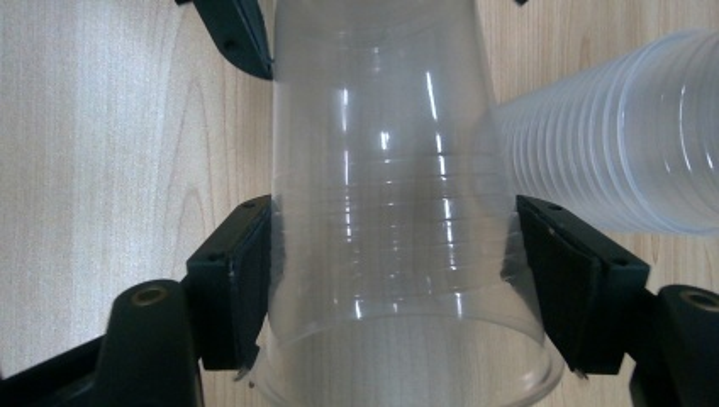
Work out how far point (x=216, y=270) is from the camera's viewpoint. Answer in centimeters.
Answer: 6.1cm.
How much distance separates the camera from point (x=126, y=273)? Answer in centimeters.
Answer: 15.7cm.
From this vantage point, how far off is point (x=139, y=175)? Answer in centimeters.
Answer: 15.9cm.
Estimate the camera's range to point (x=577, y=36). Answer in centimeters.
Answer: 22.6cm.
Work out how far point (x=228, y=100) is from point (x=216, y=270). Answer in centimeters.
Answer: 12.8cm.
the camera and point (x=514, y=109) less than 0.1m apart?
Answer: No.
